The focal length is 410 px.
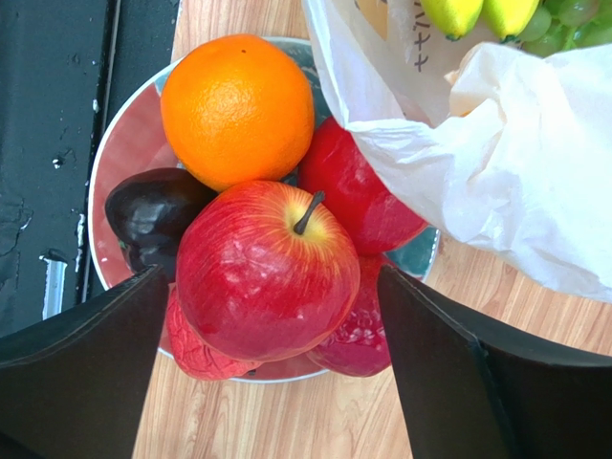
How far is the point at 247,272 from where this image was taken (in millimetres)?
147

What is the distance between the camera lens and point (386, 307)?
0.454 feet

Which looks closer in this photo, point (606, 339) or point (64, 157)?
point (64, 157)

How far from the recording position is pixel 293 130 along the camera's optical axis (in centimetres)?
18.8

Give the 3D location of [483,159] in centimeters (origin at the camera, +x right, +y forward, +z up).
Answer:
(4.8, 11.5, 1.9)

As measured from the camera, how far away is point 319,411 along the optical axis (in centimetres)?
32.3

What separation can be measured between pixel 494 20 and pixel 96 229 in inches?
9.64

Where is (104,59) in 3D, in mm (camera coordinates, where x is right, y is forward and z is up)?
(-121, 237, 102)

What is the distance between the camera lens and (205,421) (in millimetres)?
309

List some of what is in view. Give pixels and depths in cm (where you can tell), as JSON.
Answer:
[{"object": "apple", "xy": [253, 288], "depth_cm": 14.7}, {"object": "bag", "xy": [559, 172]}, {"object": "dark fruit", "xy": [153, 215], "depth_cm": 19.8}, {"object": "plate", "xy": [110, 163], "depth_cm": 22.6}]

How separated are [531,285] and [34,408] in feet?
1.113

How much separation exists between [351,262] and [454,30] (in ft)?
0.436

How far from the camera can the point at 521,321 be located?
0.333 metres

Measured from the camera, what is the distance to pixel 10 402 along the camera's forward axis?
0.191 ft

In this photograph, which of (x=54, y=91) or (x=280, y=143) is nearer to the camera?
(x=280, y=143)

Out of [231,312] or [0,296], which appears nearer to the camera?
[231,312]

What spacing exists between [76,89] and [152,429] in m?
0.246

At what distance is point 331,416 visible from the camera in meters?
0.326
